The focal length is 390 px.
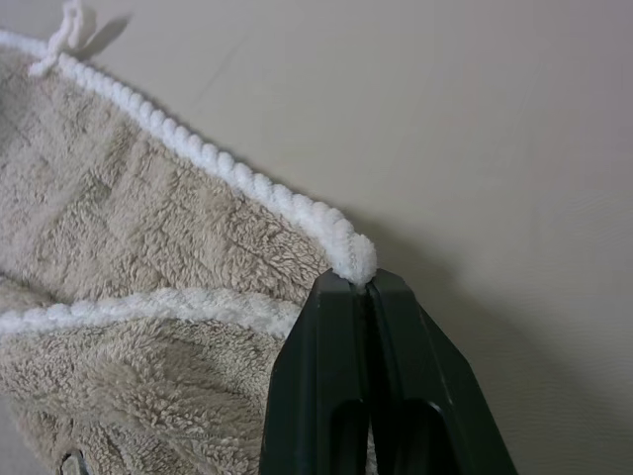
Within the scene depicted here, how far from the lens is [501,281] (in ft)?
0.32

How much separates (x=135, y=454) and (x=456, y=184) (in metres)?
0.11

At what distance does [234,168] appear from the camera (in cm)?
12.4

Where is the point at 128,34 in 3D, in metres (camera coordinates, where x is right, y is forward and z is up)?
(-0.088, 0.185, 0.099)

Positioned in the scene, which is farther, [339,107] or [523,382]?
[339,107]

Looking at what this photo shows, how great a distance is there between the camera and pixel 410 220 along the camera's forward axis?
10.9 cm

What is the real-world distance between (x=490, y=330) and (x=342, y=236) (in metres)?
0.04

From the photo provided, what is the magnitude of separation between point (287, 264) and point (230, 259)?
16 millimetres

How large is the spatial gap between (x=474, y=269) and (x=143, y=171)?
0.372 ft

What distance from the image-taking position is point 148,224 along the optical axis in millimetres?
126

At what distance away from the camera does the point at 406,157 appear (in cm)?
11.5

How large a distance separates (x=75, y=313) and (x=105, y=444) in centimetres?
3.8

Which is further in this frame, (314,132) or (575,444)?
(314,132)

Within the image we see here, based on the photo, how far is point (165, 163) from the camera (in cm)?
13.7

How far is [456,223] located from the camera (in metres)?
0.10

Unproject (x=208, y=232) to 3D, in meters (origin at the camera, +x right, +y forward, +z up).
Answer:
(-0.030, 0.113, 0.002)

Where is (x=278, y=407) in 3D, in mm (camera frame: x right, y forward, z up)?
(-5, 59, -26)

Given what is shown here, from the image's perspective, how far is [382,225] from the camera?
0.11 m

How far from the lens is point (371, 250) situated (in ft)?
0.29

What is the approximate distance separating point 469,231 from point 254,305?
0.195ft
